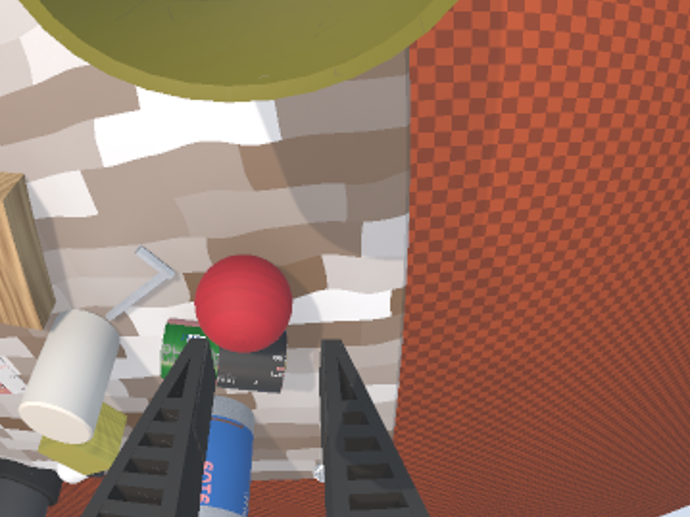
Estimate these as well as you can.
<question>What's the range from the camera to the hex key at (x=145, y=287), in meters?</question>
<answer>0.213 m.</answer>
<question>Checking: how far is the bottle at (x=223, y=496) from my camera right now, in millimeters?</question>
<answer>237 mm.</answer>
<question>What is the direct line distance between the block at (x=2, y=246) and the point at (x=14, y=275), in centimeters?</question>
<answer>1.8 cm.</answer>
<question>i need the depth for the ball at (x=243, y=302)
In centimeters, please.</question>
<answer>17.9 cm.</answer>
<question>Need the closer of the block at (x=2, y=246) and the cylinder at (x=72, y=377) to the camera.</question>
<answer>The block.</answer>
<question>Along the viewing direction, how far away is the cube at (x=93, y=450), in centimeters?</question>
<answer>26.0 cm.</answer>
